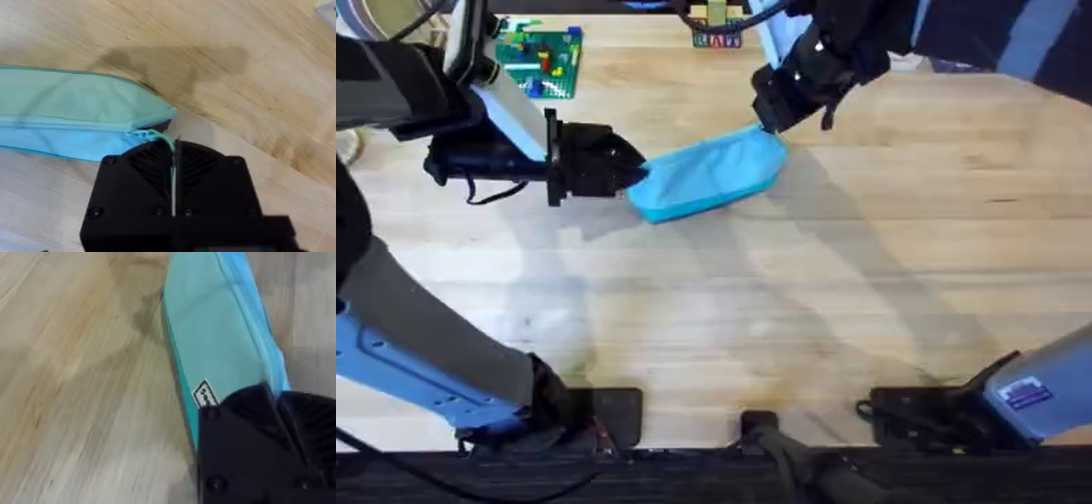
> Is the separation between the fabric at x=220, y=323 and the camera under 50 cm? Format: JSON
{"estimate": true}
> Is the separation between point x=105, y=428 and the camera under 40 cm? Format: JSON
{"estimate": true}
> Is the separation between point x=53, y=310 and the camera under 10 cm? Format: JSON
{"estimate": false}
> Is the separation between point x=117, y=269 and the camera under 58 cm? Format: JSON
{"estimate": true}
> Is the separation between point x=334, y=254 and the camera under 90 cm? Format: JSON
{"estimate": true}
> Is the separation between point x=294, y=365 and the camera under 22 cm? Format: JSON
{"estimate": false}
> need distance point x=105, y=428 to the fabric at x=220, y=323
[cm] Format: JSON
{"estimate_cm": 12.5}
